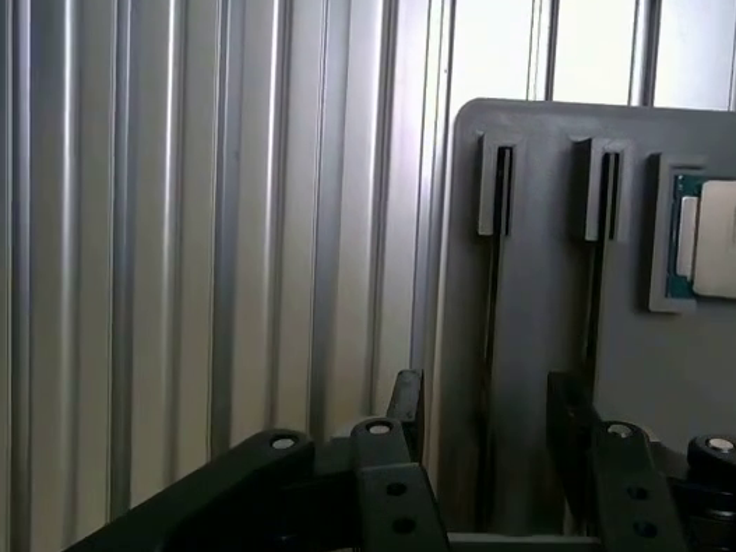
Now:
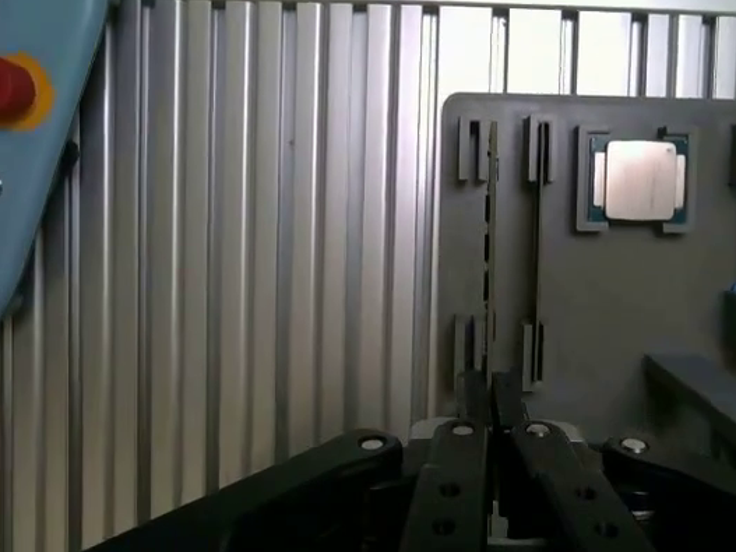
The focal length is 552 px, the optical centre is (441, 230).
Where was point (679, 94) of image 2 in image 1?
out of view
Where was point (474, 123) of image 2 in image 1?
[504, 149]
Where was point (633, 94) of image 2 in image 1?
out of view
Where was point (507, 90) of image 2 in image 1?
[553, 93]
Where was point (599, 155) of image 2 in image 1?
[689, 201]
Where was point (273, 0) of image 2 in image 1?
out of view
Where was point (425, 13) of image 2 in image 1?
out of view
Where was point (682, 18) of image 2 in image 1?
out of view
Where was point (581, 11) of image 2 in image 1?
out of view
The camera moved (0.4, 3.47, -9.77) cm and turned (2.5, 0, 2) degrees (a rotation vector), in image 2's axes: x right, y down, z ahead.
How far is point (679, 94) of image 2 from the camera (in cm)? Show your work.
In image 1: out of view, so can't triangulate
Depth by eye ≈ 31.2 cm
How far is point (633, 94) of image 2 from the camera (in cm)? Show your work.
In image 1: out of view, so can't triangulate
Depth by eye ≈ 31.6 cm
